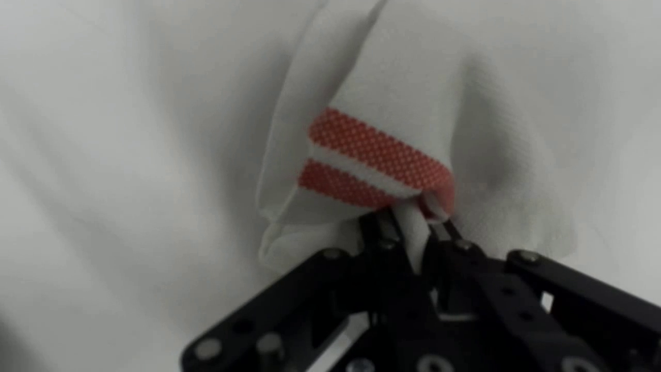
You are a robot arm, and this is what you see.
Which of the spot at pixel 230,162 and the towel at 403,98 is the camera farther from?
The spot at pixel 230,162
